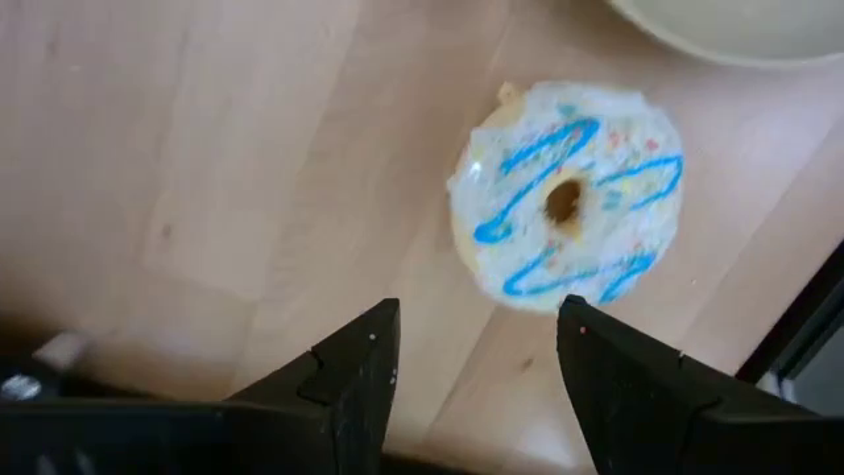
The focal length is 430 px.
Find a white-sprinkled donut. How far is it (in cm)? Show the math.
Location: (567, 186)
Endpoints: (451, 197), (679, 197)
Apparent span = 679 - 451 = 228 px
Real span ~ 7.6 cm
Depth = focal length * real span / apparent span = 430 * 7.6 / 228 = 14.3 cm
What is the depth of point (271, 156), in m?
0.15
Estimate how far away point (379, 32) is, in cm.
14.1
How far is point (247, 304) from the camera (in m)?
0.17
